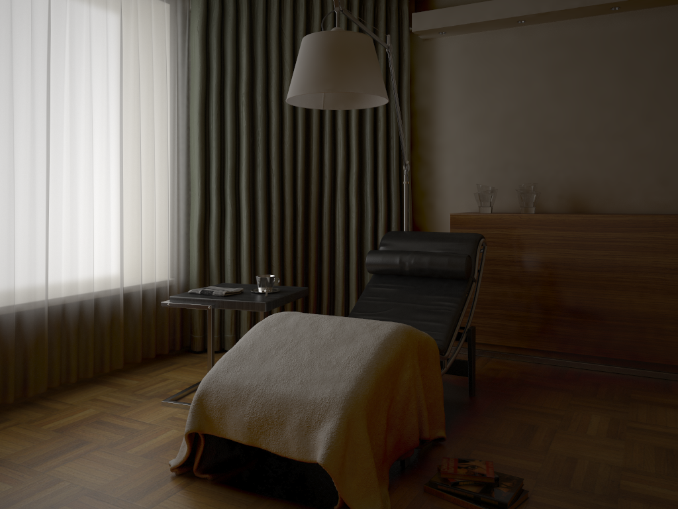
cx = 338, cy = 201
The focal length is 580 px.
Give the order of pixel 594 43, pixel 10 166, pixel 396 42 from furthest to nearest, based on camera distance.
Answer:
pixel 396 42
pixel 594 43
pixel 10 166

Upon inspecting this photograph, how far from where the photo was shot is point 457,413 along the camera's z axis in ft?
8.83

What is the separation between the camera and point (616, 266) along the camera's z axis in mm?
3308

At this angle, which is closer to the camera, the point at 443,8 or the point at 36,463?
the point at 36,463

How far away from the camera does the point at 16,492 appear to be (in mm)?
1960

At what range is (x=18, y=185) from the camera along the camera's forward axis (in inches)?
110

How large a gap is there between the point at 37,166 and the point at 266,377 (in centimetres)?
169

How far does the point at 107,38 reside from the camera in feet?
10.5

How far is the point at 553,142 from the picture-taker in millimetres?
3888

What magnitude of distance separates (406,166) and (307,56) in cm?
136

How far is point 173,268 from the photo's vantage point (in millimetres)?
3687

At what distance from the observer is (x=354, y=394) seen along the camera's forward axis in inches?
71.9

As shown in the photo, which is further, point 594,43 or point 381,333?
point 594,43

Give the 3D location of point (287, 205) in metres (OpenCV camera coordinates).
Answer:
(-0.35, 0.03, 3.89)

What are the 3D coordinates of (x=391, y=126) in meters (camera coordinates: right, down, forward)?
(0.37, -0.53, 4.11)

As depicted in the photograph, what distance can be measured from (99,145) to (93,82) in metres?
0.34

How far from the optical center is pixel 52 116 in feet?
9.66

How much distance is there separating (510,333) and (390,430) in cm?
177

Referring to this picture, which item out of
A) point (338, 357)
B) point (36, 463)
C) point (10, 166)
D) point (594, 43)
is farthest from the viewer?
point (594, 43)

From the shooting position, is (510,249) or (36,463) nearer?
(36,463)

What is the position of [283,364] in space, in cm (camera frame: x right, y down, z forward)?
(-19, 56, 202)

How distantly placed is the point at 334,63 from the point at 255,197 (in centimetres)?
164

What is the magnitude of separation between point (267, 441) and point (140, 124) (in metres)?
2.21
